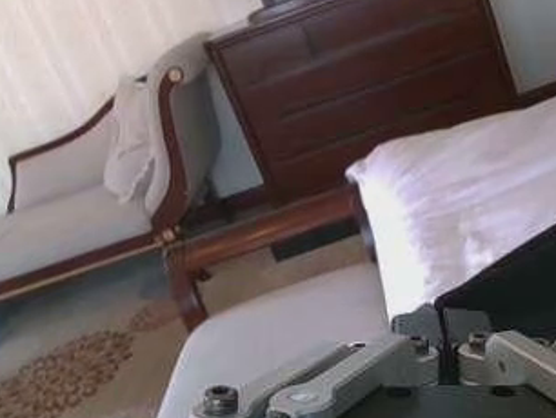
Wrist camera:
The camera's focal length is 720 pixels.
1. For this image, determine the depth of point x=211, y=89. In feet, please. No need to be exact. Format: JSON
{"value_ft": 11}
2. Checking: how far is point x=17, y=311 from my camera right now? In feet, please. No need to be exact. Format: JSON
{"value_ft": 12}
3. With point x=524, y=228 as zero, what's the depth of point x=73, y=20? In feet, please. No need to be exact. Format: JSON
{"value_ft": 8}
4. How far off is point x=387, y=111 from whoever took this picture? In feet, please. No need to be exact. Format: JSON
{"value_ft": 10}
